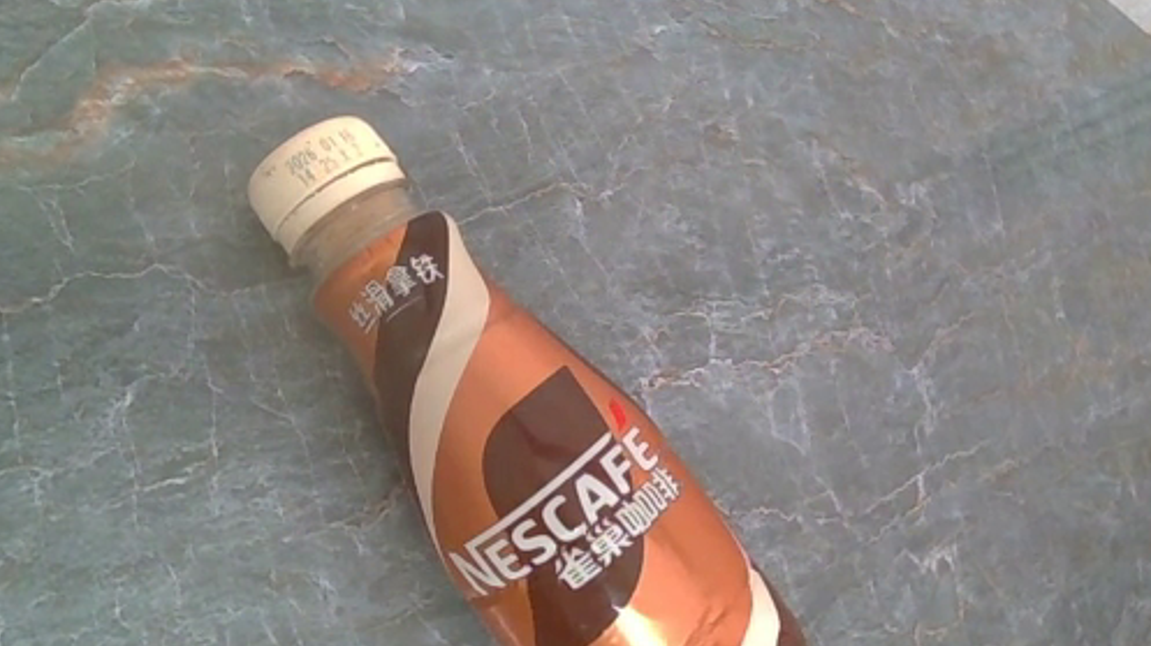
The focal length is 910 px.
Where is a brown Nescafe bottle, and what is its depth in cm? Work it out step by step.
Position in the image: (580, 538)
Opposite edges: (423, 522), (609, 383)
Size in the image = √((609 - 423)² + (522 - 383)²) = 232 px
Physical size ≈ 4.9 cm
Depth = focal length × physical size / size in the image = 910 × 4.9 / 232 = 19.2 cm
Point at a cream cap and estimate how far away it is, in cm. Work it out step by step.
Position in the image: (334, 160)
Opposite edges: (260, 215), (380, 137)
Size in the image = √((380 - 260)² + (215 - 137)²) = 143 px
Physical size ≈ 3.1 cm
Depth = focal length × physical size / size in the image = 910 × 3.1 / 143 = 19.7 cm
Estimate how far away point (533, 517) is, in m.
0.183
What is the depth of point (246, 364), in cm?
20.2
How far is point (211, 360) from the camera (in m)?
0.198
